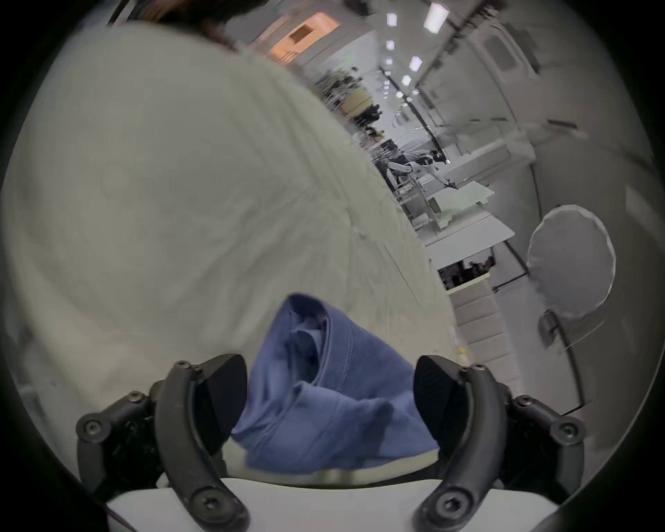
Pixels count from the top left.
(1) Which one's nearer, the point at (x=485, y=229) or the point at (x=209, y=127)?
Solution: The point at (x=209, y=127).
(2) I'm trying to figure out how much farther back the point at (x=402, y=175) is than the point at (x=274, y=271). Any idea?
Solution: 360.4 centimetres.
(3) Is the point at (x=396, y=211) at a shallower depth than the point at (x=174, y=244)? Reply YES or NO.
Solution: NO.
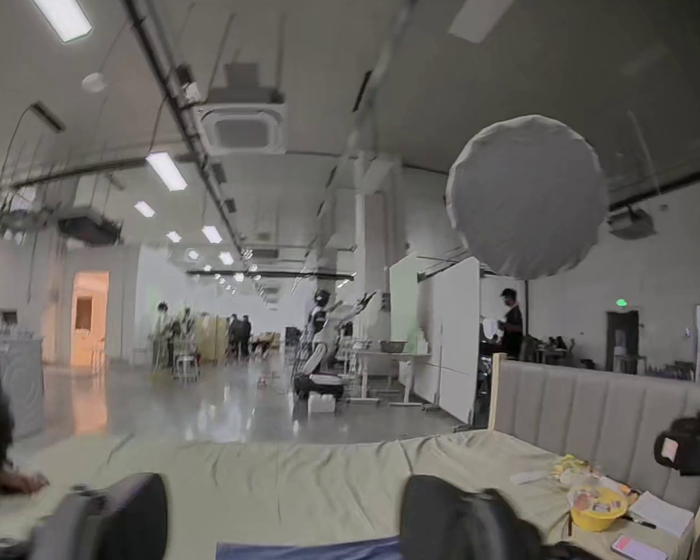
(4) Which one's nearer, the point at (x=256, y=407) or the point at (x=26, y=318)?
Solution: The point at (x=256, y=407).
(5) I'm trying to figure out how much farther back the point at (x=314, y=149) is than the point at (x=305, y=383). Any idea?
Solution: 281.3 centimetres.
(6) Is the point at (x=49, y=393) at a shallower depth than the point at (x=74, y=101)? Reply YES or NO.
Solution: YES.
